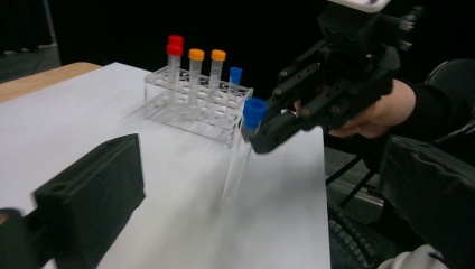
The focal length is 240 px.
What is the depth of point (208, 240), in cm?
24.3
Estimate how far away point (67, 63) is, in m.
1.336
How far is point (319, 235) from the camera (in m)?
0.272
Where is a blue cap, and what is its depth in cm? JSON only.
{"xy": [254, 104], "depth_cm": 19.5}
